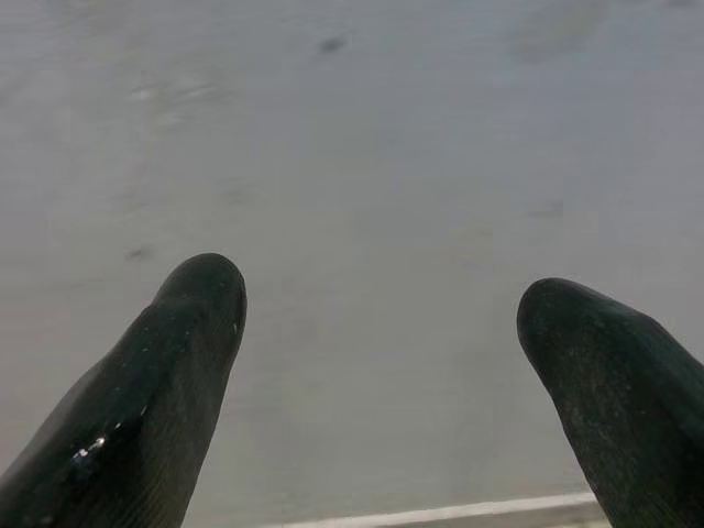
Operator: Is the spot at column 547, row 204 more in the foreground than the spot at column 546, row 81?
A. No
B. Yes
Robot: A.
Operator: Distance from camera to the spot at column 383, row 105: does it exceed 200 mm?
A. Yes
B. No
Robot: A.
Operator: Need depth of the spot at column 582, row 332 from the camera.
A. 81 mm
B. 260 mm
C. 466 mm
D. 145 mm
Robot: A.
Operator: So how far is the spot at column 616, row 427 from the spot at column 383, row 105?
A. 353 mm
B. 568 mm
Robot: A.
